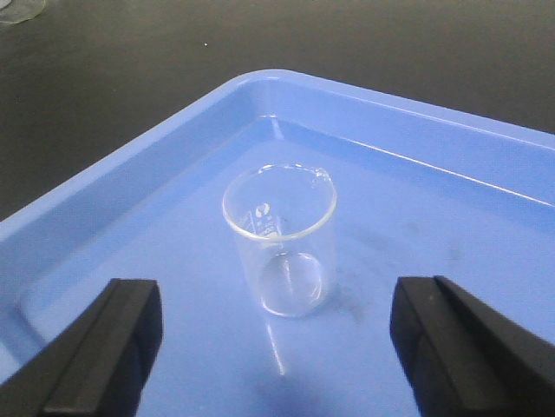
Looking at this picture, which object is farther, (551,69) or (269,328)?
(551,69)

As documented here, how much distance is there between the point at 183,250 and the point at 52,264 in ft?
0.231

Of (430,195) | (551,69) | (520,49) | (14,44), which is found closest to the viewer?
(430,195)

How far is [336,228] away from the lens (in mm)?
251

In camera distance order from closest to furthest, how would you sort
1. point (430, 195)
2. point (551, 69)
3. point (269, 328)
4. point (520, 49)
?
1. point (269, 328)
2. point (430, 195)
3. point (551, 69)
4. point (520, 49)

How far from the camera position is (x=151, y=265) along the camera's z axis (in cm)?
24.1

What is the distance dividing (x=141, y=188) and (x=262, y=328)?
123 millimetres

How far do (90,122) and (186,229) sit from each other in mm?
178

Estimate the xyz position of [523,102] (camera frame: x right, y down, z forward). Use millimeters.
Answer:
(190, -70, 335)

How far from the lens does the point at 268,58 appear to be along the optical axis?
44.2 centimetres

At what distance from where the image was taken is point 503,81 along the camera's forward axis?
1.190 ft

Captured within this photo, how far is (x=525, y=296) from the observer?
208 millimetres

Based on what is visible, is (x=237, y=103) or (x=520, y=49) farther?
(x=520, y=49)

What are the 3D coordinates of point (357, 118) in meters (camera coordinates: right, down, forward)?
(0.053, -0.050, 0.285)

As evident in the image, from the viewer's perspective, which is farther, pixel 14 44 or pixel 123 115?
pixel 14 44

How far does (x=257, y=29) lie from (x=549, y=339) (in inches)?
16.90

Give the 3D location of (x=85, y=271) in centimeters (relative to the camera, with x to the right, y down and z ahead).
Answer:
(-10.7, 4.3, 24.0)

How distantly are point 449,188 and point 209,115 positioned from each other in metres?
0.165

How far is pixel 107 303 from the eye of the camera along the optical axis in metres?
0.095

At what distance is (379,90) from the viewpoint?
369 millimetres

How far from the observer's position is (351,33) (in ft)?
1.544

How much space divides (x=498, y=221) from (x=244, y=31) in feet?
1.217

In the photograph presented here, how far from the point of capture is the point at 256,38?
0.486 metres
